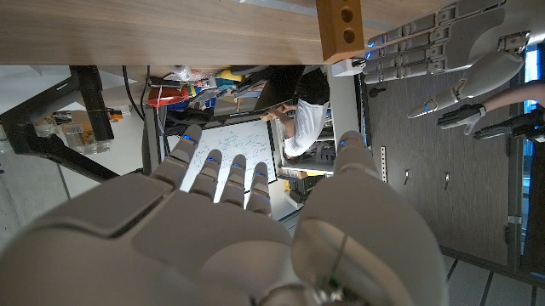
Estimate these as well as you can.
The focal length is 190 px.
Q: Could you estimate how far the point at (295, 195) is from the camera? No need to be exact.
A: The depth is 2.4 m.
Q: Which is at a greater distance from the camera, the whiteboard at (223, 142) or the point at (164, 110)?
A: The whiteboard at (223, 142) is further away.
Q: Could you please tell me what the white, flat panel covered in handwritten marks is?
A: A whiteboard
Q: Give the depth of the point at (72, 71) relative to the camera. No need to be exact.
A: It's roughly 0.4 m from the lens.
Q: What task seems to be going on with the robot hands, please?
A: Possibly handling a holed block
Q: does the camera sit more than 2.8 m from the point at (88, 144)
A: No.
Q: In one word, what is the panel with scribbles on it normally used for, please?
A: Writing
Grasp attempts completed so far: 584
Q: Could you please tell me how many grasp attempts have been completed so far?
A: 584 grasp attempts
